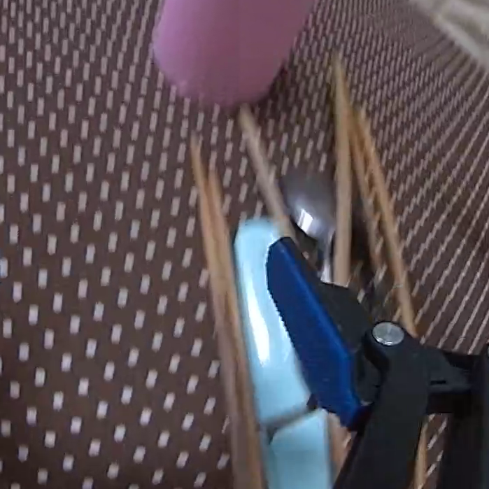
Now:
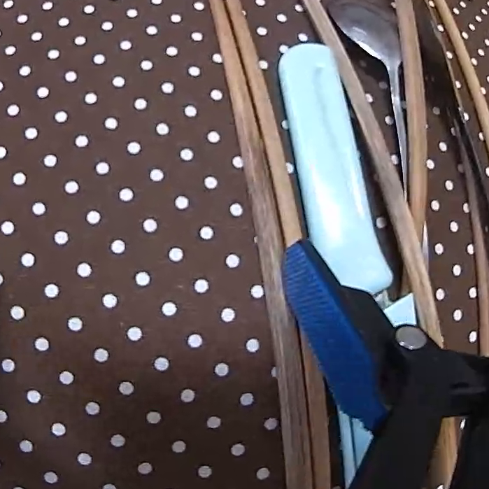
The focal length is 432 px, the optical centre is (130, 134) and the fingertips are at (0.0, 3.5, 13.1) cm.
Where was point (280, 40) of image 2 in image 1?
[238, 216]
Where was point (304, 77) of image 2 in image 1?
[255, 252]
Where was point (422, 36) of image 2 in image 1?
[354, 208]
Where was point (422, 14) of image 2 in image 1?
[357, 191]
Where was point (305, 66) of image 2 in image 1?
[257, 243]
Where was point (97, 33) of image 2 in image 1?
[90, 190]
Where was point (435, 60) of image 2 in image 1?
[361, 229]
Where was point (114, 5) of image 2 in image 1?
[107, 167]
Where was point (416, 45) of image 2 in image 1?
[348, 219]
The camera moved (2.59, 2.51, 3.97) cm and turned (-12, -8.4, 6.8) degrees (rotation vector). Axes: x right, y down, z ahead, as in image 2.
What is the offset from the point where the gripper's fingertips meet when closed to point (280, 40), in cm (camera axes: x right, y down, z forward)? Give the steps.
Same point in image 1: (238, 216)
Lens distortion: too large to triangulate
Estimated depth ~ 15.7 cm
Right of the camera ~ 5.8 cm
Down from the camera ~ -3.6 cm
From the fingertips = (right, down, depth) - fingertips = (5.8, -3.6, 15.7) - (0.0, 3.5, 13.1) = (5.8, -7.1, 2.6) cm
Between the fingers? no
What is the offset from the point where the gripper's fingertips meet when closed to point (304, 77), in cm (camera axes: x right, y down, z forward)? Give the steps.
Same point in image 1: (255, 252)
Lens distortion: too large to triangulate
Estimated depth ~ 13.8 cm
Right of the camera ~ 5.9 cm
Down from the camera ~ -1.9 cm
From the fingertips = (right, down, depth) - fingertips = (5.9, -1.9, 13.8) - (0.0, 3.5, 13.1) = (5.9, -5.4, 0.7) cm
Between the fingers? no
